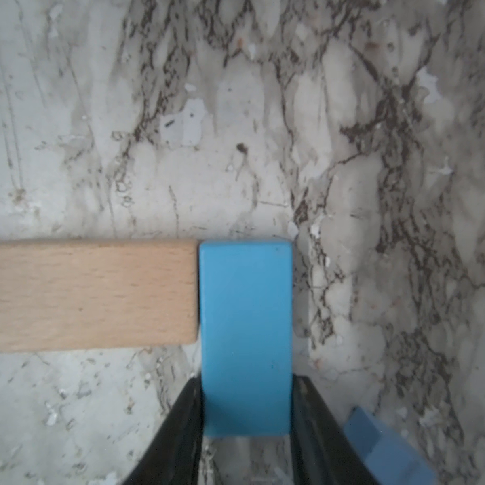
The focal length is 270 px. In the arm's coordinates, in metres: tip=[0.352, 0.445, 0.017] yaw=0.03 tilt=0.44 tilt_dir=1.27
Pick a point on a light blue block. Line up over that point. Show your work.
Light blue block: at (246, 331)
Going straight down, the gripper lands at: (242, 395)
Gap right in the image ≈ -0.001 m
Gap up in the image ≈ 0.025 m
Image right, in the arm's axes = (cos(yaw), sin(yaw)) = (cos(0.03), sin(0.03)) = (1.000, 0.030)
Image up, in the arm's axes = (-sin(yaw), cos(yaw)) = (-0.030, 1.000)
Move = gap right × image right + gap up × image up = -0.001 × (1.000, 0.030) + 0.025 × (-0.030, 1.000) = (-0.002, 0.025) m
Goal = tip + move = (0.352, 0.445) + (-0.002, 0.025) = (0.350, 0.470) m
Length of the move = √((-0.002)² + 0.025²) = 0.025 m
Already lined up (within 0.02 m)? 0.025 ≥ 0.02, so no
